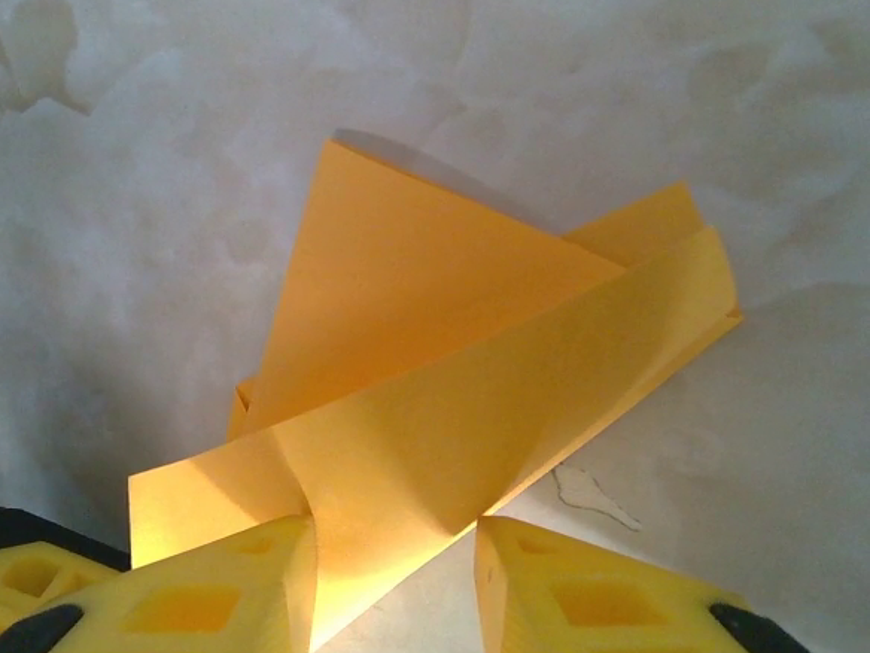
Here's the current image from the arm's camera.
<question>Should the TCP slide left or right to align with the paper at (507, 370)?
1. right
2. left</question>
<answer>1</answer>
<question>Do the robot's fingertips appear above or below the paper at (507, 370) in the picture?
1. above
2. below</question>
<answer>2</answer>
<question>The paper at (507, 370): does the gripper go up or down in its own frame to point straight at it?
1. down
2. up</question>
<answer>2</answer>
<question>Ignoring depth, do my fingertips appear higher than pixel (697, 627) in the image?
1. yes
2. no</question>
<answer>1</answer>
